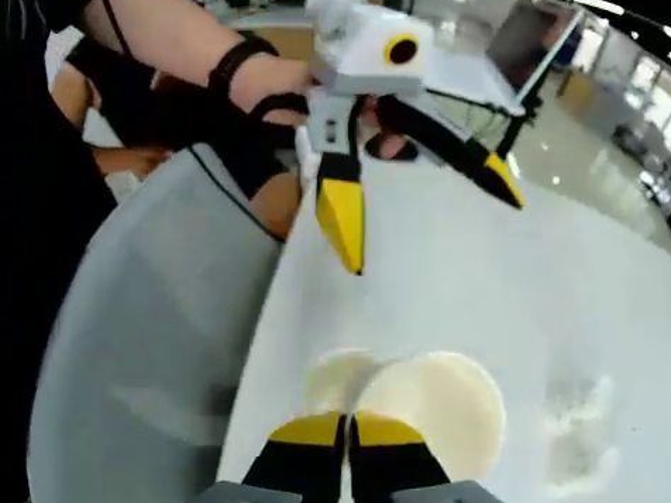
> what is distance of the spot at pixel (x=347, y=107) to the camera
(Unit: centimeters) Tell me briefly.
Maybe 18.0 cm.
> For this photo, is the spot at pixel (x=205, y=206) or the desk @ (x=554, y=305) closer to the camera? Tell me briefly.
The spot at pixel (x=205, y=206).
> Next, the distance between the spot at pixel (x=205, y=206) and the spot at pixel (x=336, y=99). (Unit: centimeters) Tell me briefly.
Around 17.5 cm.
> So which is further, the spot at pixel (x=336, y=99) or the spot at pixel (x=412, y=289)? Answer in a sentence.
That would be the spot at pixel (x=412, y=289).
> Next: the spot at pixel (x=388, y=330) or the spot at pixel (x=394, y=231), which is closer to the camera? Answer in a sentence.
The spot at pixel (x=388, y=330) is in front.
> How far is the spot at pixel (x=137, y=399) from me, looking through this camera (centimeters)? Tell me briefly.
Roughly 20.2 cm.
